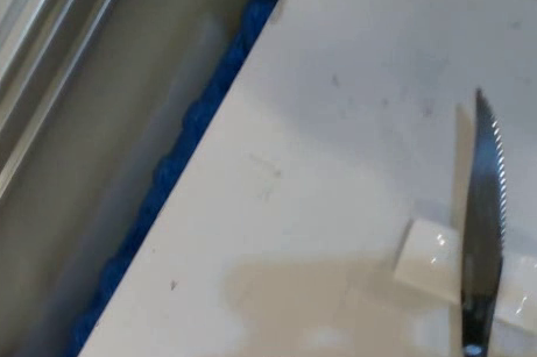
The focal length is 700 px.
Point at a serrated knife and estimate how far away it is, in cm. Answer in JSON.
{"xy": [480, 288], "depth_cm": 30.9}
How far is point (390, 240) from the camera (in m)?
0.334
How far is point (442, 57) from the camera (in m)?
0.337
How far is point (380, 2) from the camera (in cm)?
34.8
